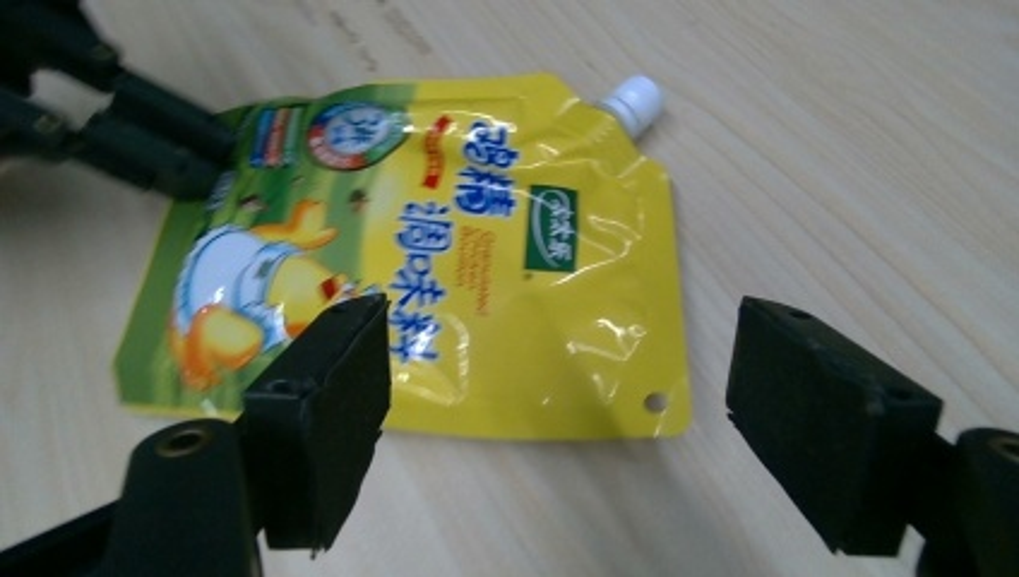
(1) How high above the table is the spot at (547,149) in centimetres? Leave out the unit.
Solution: 1.5
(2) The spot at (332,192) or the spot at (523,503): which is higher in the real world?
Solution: spot at (332,192)
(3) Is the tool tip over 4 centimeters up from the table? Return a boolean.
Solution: true
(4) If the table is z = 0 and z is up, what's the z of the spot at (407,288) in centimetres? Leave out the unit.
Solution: 1.9
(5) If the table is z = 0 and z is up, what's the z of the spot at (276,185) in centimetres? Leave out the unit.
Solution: 2.4
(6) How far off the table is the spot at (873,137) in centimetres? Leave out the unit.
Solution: 0.0
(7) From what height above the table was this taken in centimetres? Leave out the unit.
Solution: 18.4
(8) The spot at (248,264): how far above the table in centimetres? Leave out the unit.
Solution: 2.3
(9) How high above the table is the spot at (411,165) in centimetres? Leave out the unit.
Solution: 2.3
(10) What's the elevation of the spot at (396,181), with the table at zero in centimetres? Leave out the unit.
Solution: 2.4
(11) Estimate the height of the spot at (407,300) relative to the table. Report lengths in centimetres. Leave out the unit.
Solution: 1.8
